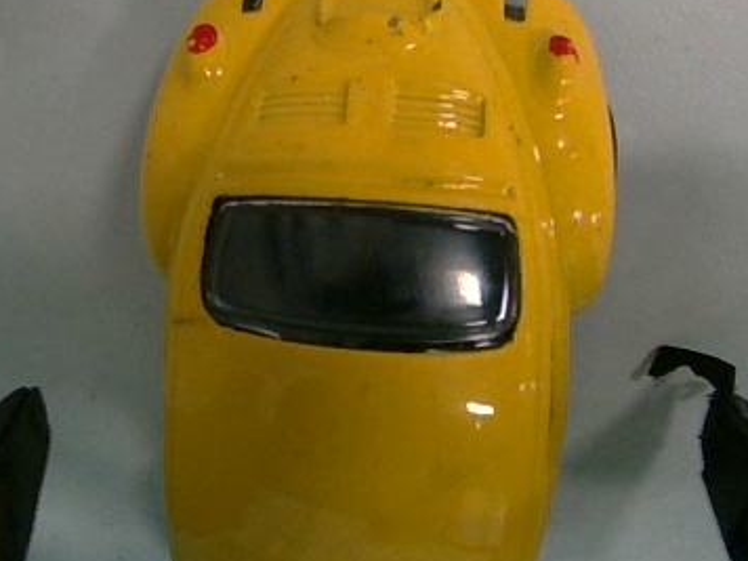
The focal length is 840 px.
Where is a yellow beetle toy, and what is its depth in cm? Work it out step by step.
Pixel: (370, 272)
Edge pixels: (169, 329), (568, 329)
Span in the image = 568 − 169 = 399 px
Actual span ≈ 3.6 cm
Depth = focal length × actual span / span in the image = 840 × 3.6 / 399 = 7.6 cm
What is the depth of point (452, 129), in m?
0.07
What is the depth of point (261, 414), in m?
0.07
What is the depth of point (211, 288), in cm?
7.4
